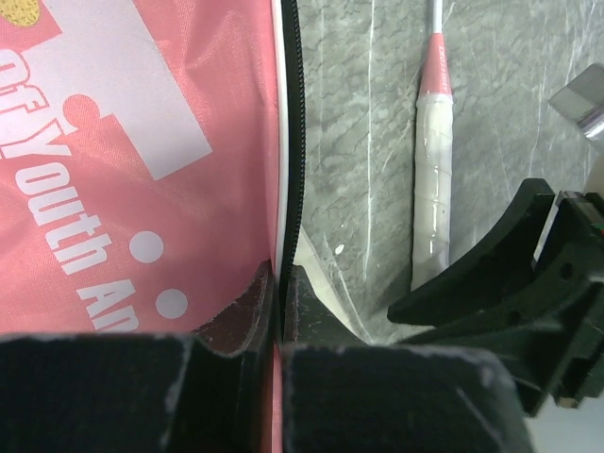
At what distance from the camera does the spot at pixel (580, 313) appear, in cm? 15.4
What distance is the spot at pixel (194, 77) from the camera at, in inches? 6.9
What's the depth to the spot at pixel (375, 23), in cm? 24.3
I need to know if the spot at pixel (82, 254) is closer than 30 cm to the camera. yes
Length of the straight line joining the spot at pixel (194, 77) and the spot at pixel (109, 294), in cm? 10.9
